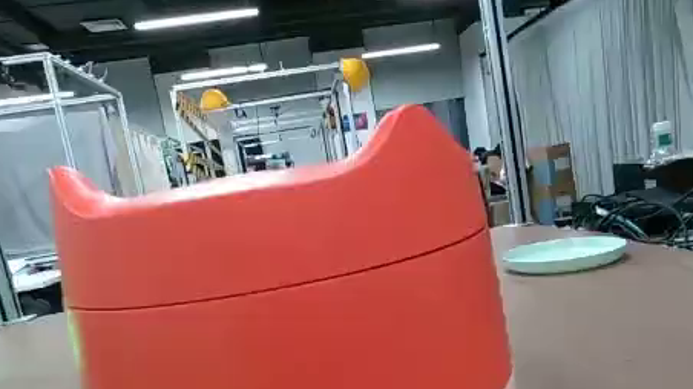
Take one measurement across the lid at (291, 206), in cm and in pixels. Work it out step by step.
Actual size ≈ 14.5 cm
Opposite edges: (59, 247), (474, 174)
Size in pixels = √((474 − 59)² + (247 − 174)²) = 421 px
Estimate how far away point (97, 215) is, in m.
0.18
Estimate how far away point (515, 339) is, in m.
0.57
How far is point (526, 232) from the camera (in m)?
1.31
